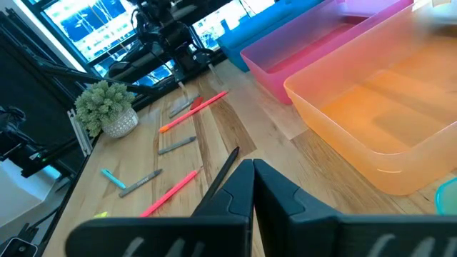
[INFO] fingertip distance (the orange bin at <373, 95>): 284mm
